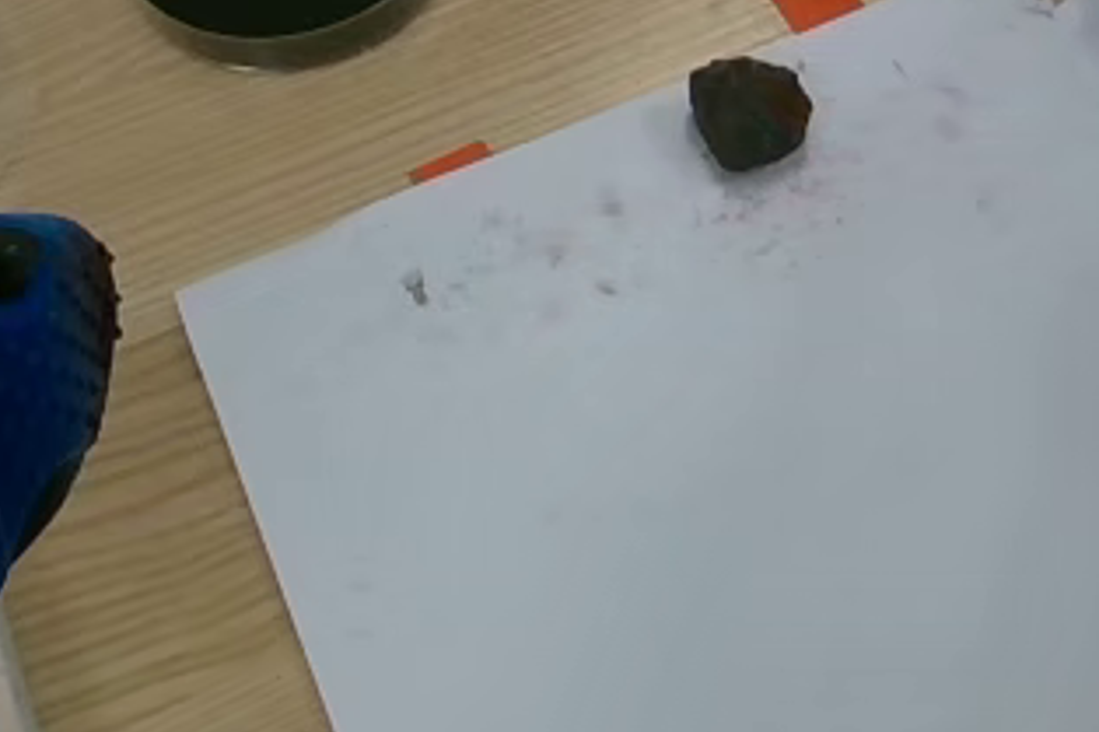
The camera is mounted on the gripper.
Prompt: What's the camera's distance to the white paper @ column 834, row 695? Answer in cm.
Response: 25.8 cm

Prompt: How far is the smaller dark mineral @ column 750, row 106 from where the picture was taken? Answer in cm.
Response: 31.0 cm

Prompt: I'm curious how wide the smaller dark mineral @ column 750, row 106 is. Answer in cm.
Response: 2.6 cm

